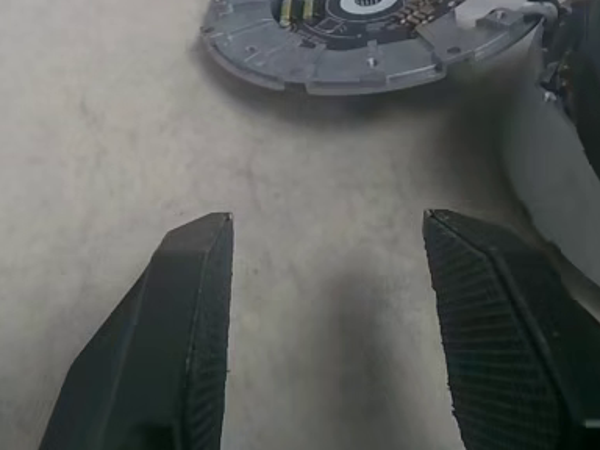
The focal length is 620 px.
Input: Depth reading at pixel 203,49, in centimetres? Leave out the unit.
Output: 15.5
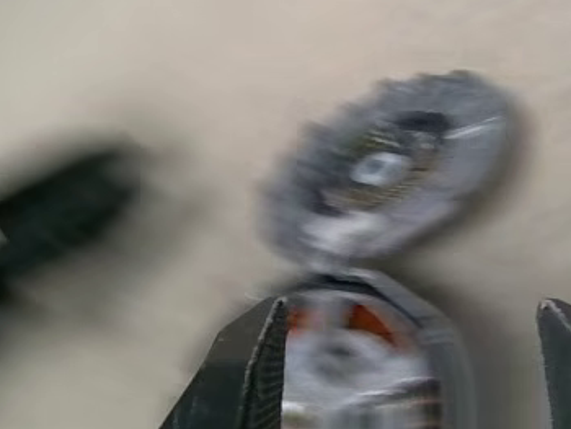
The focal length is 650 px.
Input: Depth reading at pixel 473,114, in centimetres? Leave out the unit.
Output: 18.5
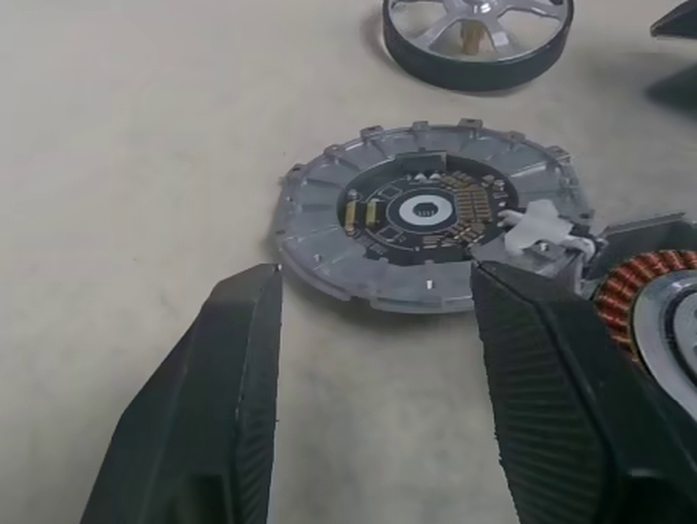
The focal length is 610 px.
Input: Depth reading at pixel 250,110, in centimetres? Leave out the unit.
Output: 21.8
